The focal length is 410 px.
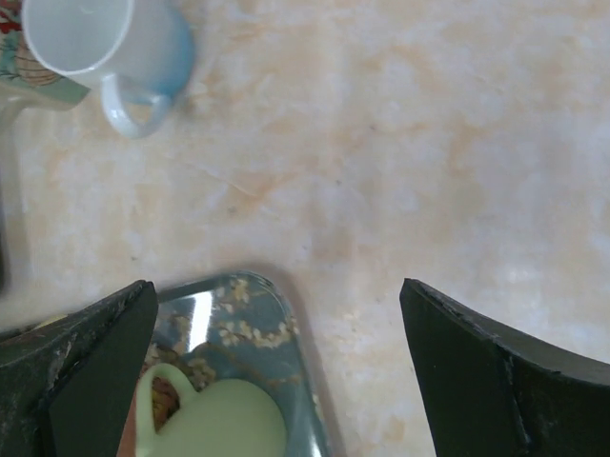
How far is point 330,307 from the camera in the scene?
310 millimetres

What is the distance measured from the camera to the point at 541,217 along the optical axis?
0.277m

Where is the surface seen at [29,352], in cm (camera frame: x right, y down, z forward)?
(-5.4, 2.5, 7.8)

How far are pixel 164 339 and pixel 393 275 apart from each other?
0.634 ft

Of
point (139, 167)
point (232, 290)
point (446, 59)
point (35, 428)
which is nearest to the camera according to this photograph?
point (35, 428)

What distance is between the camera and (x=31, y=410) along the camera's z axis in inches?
2.89

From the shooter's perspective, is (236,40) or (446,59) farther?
(236,40)

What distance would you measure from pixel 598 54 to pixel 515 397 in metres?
0.282

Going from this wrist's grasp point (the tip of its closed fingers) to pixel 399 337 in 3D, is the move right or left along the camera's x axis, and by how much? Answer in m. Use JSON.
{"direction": "right", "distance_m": 0.078}

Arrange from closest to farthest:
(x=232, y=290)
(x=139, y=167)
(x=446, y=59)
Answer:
(x=446, y=59)
(x=232, y=290)
(x=139, y=167)

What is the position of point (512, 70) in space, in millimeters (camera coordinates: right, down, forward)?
(140, -106, 282)

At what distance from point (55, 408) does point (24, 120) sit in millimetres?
394

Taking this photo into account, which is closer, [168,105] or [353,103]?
[353,103]

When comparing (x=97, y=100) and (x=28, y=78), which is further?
(x=97, y=100)

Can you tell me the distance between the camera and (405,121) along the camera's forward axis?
29.8 cm

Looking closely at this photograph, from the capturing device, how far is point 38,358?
77 millimetres

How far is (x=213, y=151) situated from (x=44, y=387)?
273mm

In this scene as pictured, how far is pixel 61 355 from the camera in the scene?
0.083 meters

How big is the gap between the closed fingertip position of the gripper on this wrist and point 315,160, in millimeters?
181

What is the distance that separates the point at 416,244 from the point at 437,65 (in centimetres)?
12.7

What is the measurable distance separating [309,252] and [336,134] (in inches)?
3.58

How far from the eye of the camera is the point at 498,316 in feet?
0.929

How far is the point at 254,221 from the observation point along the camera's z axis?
0.324 metres

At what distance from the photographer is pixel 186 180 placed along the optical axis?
0.339 m

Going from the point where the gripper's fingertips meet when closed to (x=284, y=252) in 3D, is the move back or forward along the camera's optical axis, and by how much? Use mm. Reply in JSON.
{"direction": "forward", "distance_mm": 170}

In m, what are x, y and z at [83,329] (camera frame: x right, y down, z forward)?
(-0.052, 0.024, 0.094)

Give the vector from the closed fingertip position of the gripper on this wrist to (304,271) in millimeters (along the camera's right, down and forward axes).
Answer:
(9, 12, 166)
